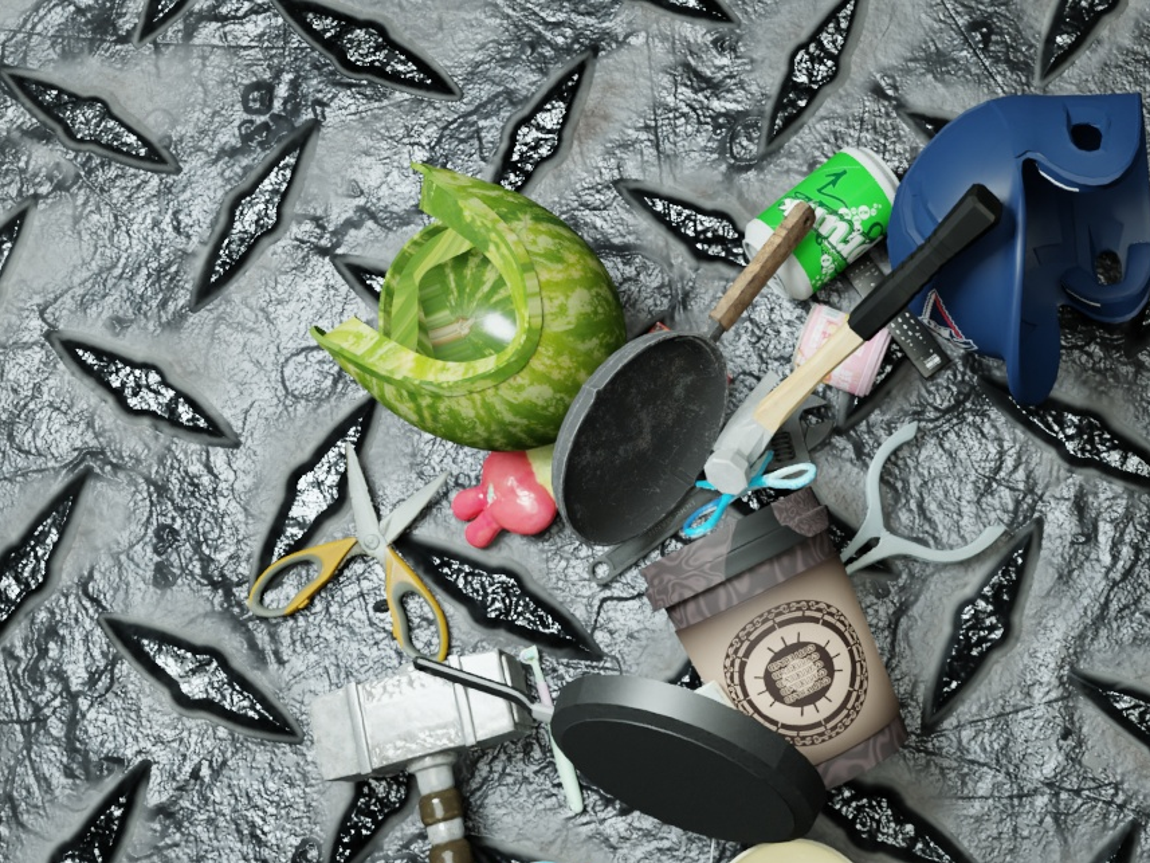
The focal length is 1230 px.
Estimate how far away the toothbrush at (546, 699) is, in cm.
111.3
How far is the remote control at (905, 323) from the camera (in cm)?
116.5
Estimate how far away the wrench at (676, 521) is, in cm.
114.2
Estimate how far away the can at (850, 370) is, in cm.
113.1
